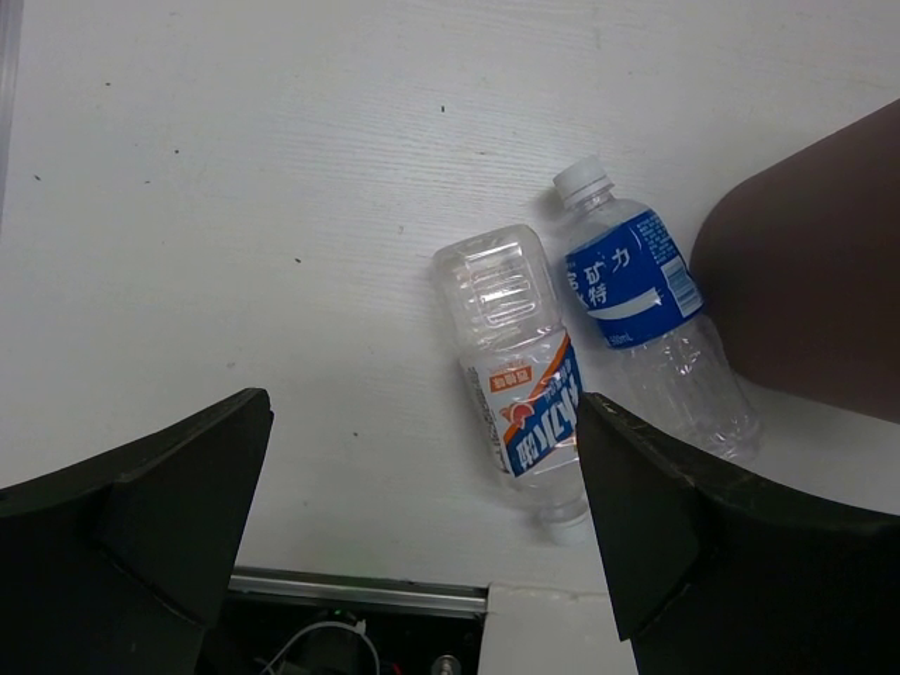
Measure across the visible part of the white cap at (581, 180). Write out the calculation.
Actual span ~ 2.9 cm
Edge pixels: (558, 192), (603, 170)
Apparent span = sqrt((603 - 558)**2 + (192 - 170)**2) = 50 px
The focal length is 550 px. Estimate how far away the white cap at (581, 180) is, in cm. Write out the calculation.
Distance from the camera = focal length * actual span / apparent span = 550 * 2.9 / 50 = 31.9 cm
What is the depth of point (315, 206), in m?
0.36
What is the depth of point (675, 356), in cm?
32.8
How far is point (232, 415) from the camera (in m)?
0.12
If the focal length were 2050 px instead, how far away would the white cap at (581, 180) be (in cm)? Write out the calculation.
Distance from the camera = focal length * actual span / apparent span = 2050 * 2.9 / 50 = 118.9 cm
